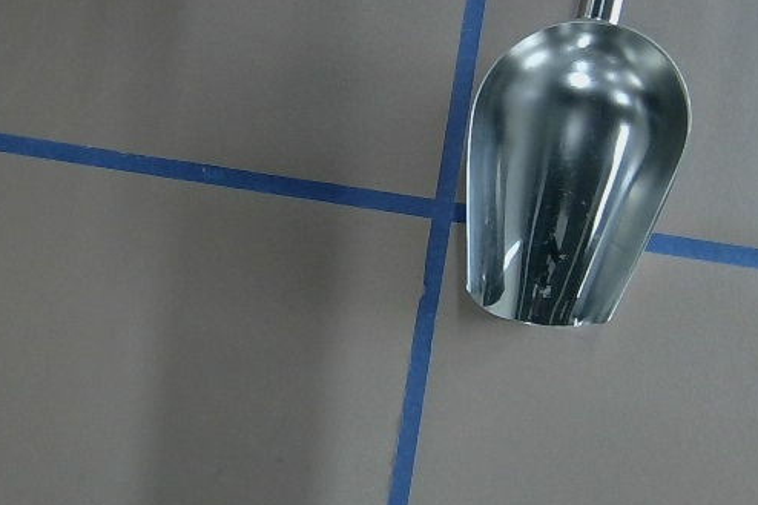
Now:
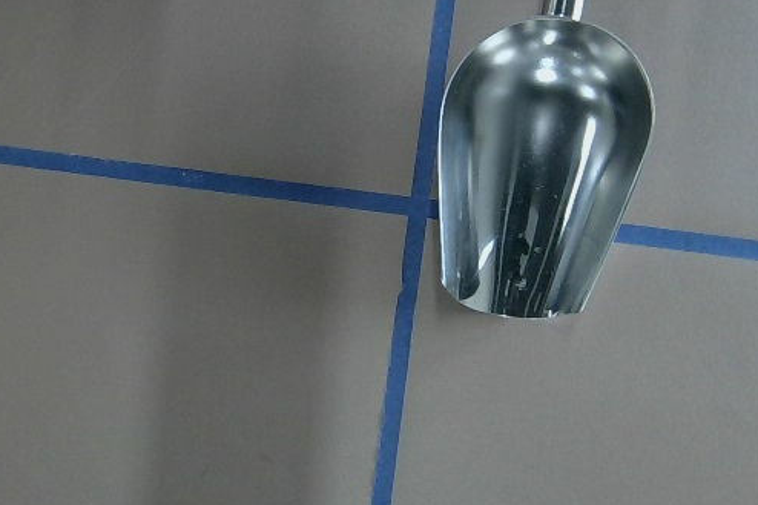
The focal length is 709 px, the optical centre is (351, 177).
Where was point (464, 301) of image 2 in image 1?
[488, 307]
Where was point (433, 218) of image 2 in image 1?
[458, 222]
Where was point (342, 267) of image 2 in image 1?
[364, 269]
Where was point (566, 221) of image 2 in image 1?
[596, 229]
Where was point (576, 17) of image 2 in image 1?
[613, 21]
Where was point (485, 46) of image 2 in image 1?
[518, 49]
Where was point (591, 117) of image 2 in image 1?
[624, 123]
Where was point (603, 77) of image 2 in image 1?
[638, 83]
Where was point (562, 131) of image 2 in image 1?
[593, 137]
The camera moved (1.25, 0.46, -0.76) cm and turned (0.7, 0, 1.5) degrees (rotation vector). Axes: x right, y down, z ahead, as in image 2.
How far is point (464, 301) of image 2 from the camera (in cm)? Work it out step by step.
In image 1: (488, 307)
Lens distortion: small
Without the rotation = (488, 307) rotated by (-0.7, 0, -1.5) degrees = (492, 312)
Parallax in x = 492 - 464 = 28 px
Pixels from centre = 492 - 351 = 141 px
Depth = (focal length * move right - pixels from centre * move ahead) / parallax = (709 * 1.25 - 141 * (-0.76)) / 28 = (886.25 - (-107.16)) / 28 = 993.41 / 28 = 35.5 cm
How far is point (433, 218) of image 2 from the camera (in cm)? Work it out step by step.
In image 1: (458, 222)
Lens distortion: small
Without the rotation = (458, 222) rotated by (-0.7, 0, -1.5) degrees = (459, 228)
Parallax in x = 459 - 433 = 26 px
Pixels from centre = 459 - 351 = 108 px
Depth = (focal length * move right - pixels from centre * move ahead) / parallax = (709 * 1.25 - 108 * (-0.76)) / 26 = (886.25 - (-82.08)) / 26 = 968.33 / 26 = 37.2 cm
